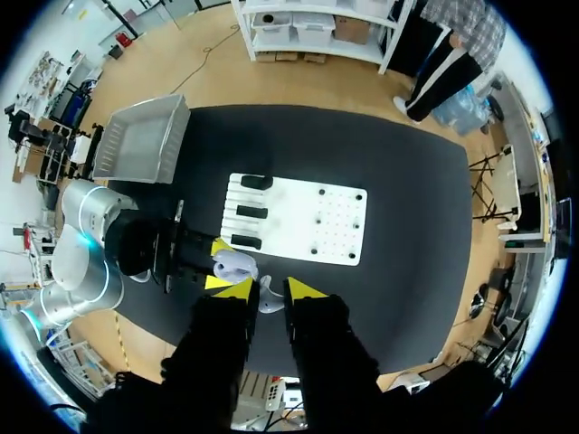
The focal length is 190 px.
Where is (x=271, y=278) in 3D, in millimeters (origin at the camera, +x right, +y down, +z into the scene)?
(-13, 140, 383)

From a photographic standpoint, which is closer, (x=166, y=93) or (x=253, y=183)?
(x=253, y=183)

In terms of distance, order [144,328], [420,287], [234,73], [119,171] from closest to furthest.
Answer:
[420,287] < [144,328] < [119,171] < [234,73]

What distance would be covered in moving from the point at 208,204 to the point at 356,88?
4.812 ft

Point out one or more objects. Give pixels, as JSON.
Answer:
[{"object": "small white earbud", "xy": [266, 296]}]

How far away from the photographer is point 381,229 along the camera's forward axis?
14.53 inches

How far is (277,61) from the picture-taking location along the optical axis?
1.29 meters

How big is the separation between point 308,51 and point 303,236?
5.394 ft

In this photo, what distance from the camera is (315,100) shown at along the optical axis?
48.07 inches

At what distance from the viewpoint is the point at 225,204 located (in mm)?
401

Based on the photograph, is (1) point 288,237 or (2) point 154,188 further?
(2) point 154,188

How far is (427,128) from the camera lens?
43.22 inches

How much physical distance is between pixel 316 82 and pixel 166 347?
249.0 centimetres

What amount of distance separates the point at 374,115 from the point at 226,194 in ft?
4.30

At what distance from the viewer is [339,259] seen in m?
0.37

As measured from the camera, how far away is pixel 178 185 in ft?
1.40

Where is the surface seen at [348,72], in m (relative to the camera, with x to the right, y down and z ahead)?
(0.593, -1.162, 1.214)

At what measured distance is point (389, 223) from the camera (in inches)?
14.49
